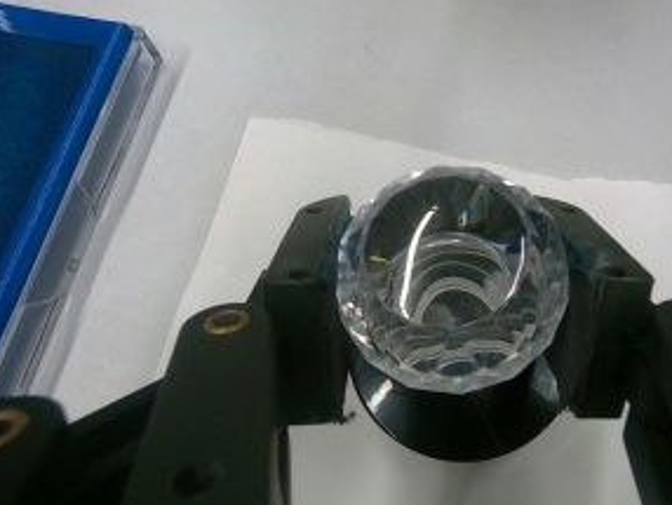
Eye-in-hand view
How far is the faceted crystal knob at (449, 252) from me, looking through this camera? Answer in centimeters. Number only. 9.8
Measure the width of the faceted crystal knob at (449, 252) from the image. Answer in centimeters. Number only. 4.1
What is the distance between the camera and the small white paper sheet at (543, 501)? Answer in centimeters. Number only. 12.3
